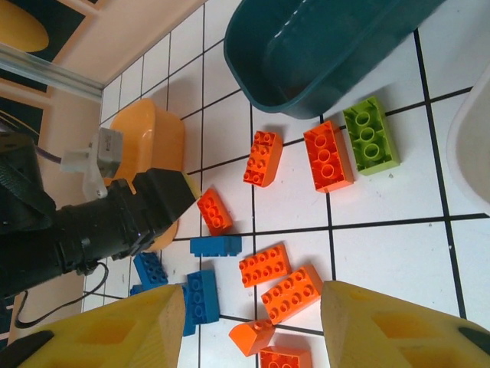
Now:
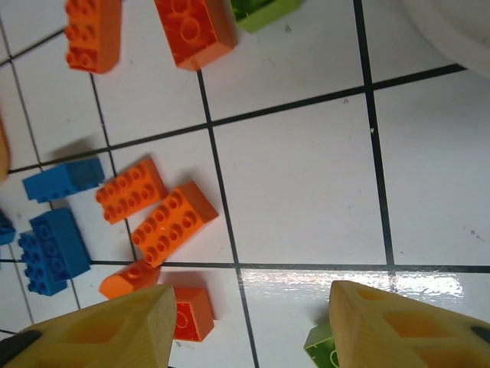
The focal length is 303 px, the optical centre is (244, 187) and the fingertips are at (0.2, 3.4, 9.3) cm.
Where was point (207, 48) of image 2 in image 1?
[338, 182]
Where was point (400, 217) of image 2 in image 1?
[475, 314]
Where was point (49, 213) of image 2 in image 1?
[202, 272]
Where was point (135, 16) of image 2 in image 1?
[289, 156]
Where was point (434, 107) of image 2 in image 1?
out of view
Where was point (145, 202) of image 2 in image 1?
[276, 274]
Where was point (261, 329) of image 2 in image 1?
out of view
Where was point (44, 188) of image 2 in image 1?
[203, 249]
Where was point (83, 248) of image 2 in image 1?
[217, 303]
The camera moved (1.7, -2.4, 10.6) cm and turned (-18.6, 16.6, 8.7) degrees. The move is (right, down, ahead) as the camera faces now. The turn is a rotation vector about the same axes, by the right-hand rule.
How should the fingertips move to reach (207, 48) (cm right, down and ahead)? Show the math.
Same point in image 1: (338, 182)
Lens distortion: small
Corrected for the turn = (338, 182) rotated by (18.6, -16.6, -8.7) degrees = (240, 74)
Shift in x = 240 - 207 = 33 px
Pixels from centre = 240 - 244 = -4 px
Depth = (focal length * move right - pixels from centre * move ahead) / shift = (303 * 1.7 - (-4) * 10.6) / 33 = (515.1 - (-42.4)) / 33 = 557.5 / 33 = 16.9 cm
Right of the camera = (x - centre x) * depth / focal length = (207 - 244) * 16.9 / 303 = -2.1 cm
Down from the camera = (y - centre y) * depth / focal length = (48 - 187) * 16.9 / 303 = -7.8 cm
From the fingertips = (right, down, depth) - fingertips = (-2.1, -7.8, 16.9) - (0.2, 3.4, 9.3) = (-2.3, -11.2, 7.6) cm
Between the fingers? no
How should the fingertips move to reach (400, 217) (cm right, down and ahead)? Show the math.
Same point in image 1: (475, 314)
Lens distortion: small
Corrected for the turn = (475, 314) rotated by (18.6, -16.6, -8.7) degrees = (356, 176)
Shift in x = 356 - 400 = -44 px
Pixels from centre = 356 - 244 = 112 px
Depth = (focal length * move right - pixels from centre * move ahead) / shift = (303 * 1.7 - 112 * 10.6) / (-44) = (515.1 - 1187.2) / (-44) = -672.1 / (-44) = 15.3 cm
Right of the camera = (x - centre x) * depth / focal length = (400 - 244) * 15.3 / 303 = 7.9 cm
Down from the camera = (y - centre y) * depth / focal length = (217 - 187) * 15.3 / 303 = 1.5 cm
From the fingertips = (right, down, depth) - fingertips = (7.9, 1.5, 15.3) - (0.2, 3.4, 9.3) = (7.7, -1.9, 6.0) cm
Between the fingers? no
